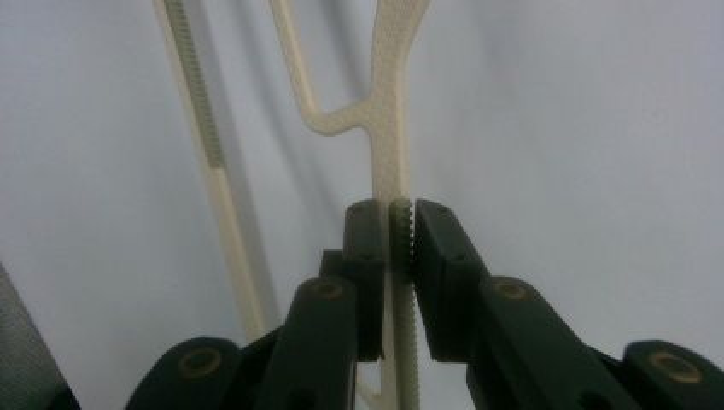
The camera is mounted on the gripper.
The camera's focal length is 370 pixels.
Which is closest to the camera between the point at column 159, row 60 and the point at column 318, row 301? the point at column 318, row 301
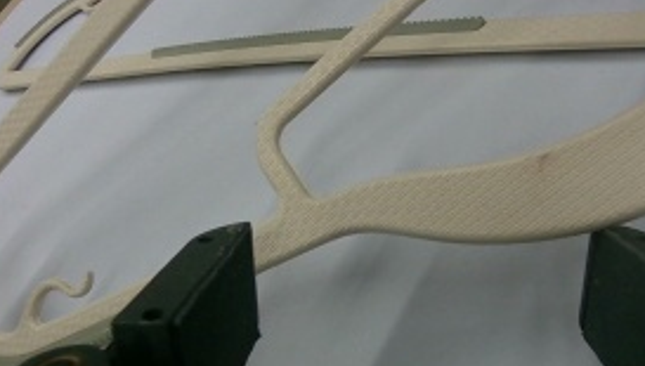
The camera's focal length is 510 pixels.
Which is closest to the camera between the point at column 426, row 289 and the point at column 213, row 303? the point at column 213, row 303
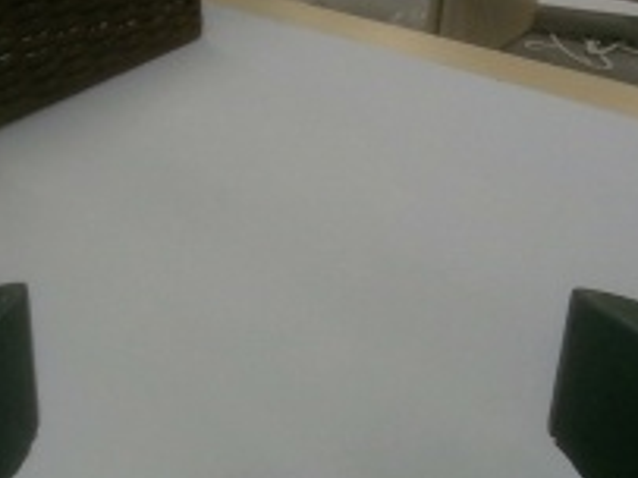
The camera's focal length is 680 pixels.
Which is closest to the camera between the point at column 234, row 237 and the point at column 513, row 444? the point at column 513, row 444
